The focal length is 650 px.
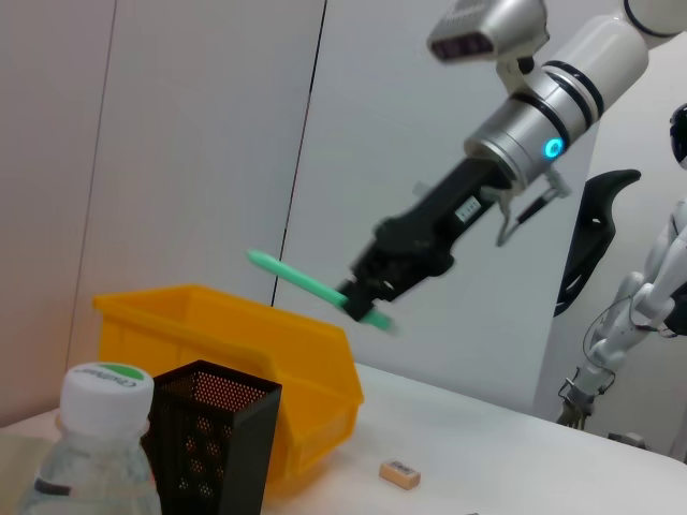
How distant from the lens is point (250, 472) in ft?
1.463

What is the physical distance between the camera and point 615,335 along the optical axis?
1949 millimetres

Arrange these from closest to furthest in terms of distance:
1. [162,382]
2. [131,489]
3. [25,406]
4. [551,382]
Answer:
[131,489] → [162,382] → [25,406] → [551,382]

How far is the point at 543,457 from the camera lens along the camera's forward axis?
72.6cm

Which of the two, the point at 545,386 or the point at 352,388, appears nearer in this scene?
the point at 352,388

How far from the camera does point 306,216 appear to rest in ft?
3.226

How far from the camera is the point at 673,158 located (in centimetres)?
238.4

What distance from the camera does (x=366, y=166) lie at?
95.0 cm

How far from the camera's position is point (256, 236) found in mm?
914

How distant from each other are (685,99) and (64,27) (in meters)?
2.371

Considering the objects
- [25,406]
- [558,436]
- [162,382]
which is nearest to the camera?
[162,382]

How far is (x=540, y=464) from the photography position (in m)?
0.707

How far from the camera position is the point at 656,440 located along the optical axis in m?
2.394

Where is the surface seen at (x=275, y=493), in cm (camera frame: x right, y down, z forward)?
(-5.0, 19.1, 53.9)

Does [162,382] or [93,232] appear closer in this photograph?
[162,382]

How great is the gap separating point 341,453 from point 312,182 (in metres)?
0.457

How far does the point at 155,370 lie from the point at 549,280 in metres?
0.553

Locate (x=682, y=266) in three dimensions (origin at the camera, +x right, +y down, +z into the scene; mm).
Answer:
(948, 17, 1811)

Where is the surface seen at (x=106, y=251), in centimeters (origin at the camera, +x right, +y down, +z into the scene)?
(-22.2, -0.9, 63.7)

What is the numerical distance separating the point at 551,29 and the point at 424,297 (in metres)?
0.396

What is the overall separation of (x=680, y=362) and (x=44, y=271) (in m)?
2.345

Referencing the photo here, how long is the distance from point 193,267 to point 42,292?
22.7 centimetres

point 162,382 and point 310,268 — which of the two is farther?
point 310,268
